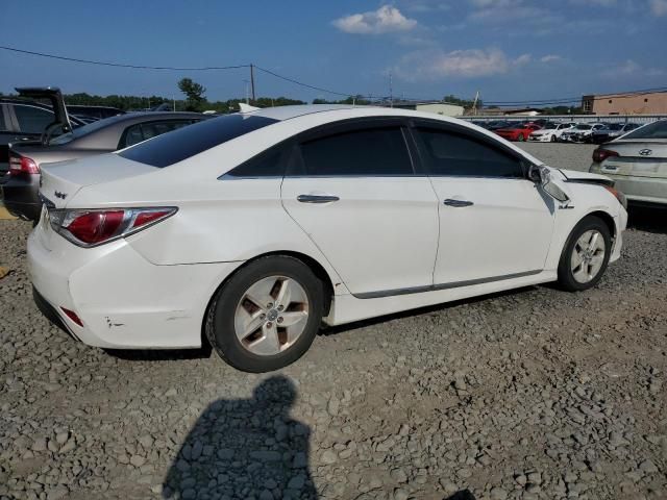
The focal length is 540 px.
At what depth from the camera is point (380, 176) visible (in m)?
3.44

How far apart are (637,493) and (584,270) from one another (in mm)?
2630

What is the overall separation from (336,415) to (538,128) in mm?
41430

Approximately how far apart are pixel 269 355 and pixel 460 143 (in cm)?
204

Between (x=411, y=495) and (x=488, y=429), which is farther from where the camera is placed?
(x=488, y=429)

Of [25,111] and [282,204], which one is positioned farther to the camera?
[25,111]

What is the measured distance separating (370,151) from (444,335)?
1.37m

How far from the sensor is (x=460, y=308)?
4.25 meters

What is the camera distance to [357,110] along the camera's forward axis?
356cm

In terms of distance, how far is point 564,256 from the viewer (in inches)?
175

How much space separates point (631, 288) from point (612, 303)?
0.52 metres

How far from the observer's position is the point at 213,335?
117 inches

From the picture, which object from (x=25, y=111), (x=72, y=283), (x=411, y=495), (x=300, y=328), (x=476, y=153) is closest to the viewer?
(x=411, y=495)

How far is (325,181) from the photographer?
10.6 feet

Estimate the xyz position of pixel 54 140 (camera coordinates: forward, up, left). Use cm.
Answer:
(595, 121, 306)

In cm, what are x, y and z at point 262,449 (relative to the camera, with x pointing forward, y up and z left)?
(253, -93, 33)

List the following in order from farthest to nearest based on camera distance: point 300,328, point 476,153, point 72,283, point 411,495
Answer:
1. point 476,153
2. point 300,328
3. point 72,283
4. point 411,495

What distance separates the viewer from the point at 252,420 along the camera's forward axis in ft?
9.02

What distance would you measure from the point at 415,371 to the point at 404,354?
206 mm

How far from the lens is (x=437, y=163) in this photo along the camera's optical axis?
146 inches

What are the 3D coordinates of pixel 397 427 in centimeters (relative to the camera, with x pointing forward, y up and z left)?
(273, -90, -32)

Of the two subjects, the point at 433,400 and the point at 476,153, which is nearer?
the point at 433,400

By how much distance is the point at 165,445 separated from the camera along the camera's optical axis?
8.34 ft
